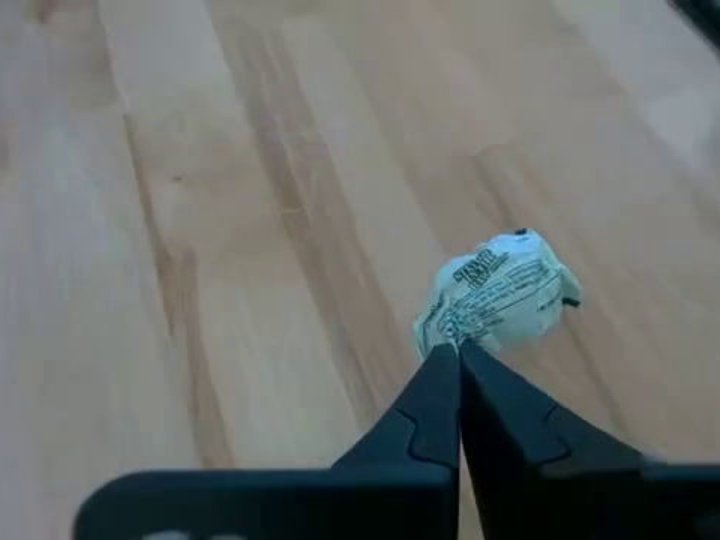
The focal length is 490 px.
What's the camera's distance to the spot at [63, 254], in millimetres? Looks like 186 millimetres.
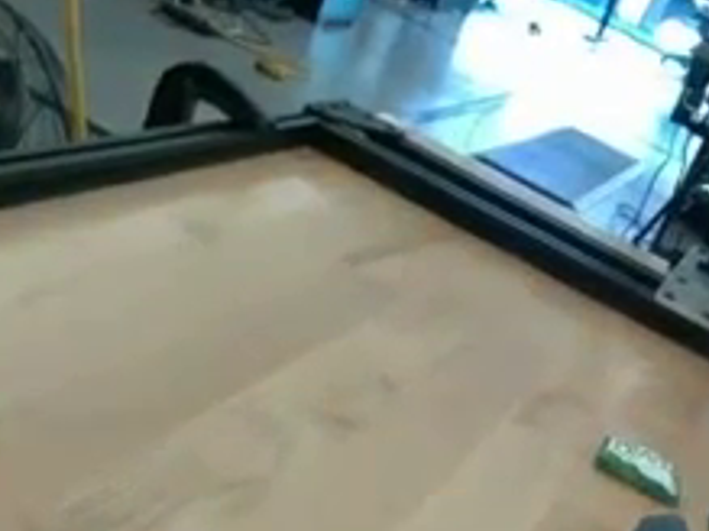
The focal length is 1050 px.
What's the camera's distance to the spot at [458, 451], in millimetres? Looks like 484 millimetres.
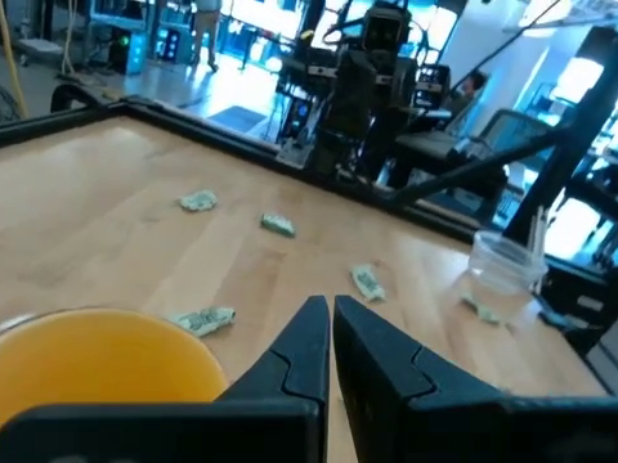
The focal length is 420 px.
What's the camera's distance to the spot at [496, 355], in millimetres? Looks like 447 millimetres.
